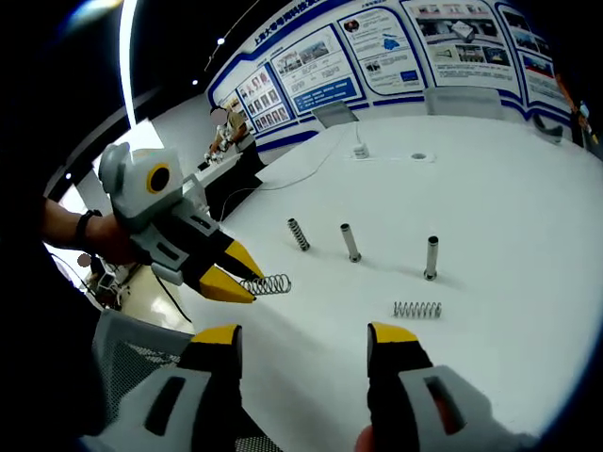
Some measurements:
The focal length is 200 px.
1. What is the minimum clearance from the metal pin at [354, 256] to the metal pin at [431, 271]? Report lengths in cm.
9
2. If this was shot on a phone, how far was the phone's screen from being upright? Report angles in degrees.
32
